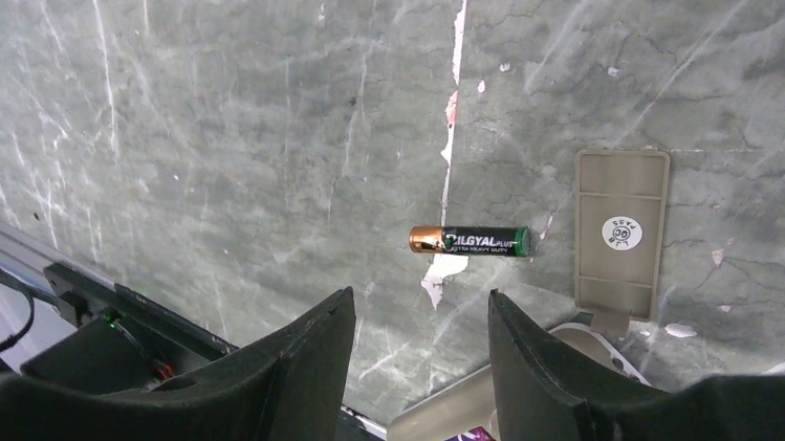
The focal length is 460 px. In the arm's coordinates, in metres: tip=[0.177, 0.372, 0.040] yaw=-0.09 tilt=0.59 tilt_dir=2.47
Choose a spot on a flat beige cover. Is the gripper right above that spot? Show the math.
Flat beige cover: at (623, 232)
Where the gripper would land: (457, 258)
Offset right in the image: about 0.054 m
Offset up in the image: about 0.027 m
Image right, in the arm's axes = (cos(yaw), sin(yaw)) = (cos(-0.09), sin(-0.09)) = (0.996, -0.090)
Image up, in the arm's axes = (-sin(yaw), cos(yaw)) = (0.090, 0.996)
Move = offset right * image right + offset up * image up = 0.054 * (0.996, -0.090) + 0.027 * (0.090, 0.996) = (0.056, 0.022) m
New position = tip + move = (0.177, 0.372) + (0.056, 0.022) = (0.233, 0.394) m
Length of the move = sqrt(0.056^2 + 0.022^2) = 0.060 m
Lined up (within 0.02 m)? 0.060 >= 0.02, so no
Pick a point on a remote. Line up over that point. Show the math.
Remote: at (456, 434)
Where the gripper would land: (457, 258)
Offset right in the image: about 0.012 m
Offset up in the image: about -0.072 m
Image right, in the arm's axes = (cos(yaw), sin(yaw)) = (cos(-0.09), sin(-0.09)) = (0.996, -0.090)
Image up, in the arm's axes = (-sin(yaw), cos(yaw)) = (0.090, 0.996)
Move = offset right * image right + offset up * image up = 0.012 * (0.996, -0.090) + (-0.072) * (0.090, 0.996) = (0.005, -0.073) m
New position = tip + move = (0.177, 0.372) + (0.005, -0.073) = (0.182, 0.299) m
Length of the move = sqrt(0.005^2 + (-0.073)^2) = 0.073 m
Lined up already (within 0.02 m)? 0.073 >= 0.02, so no
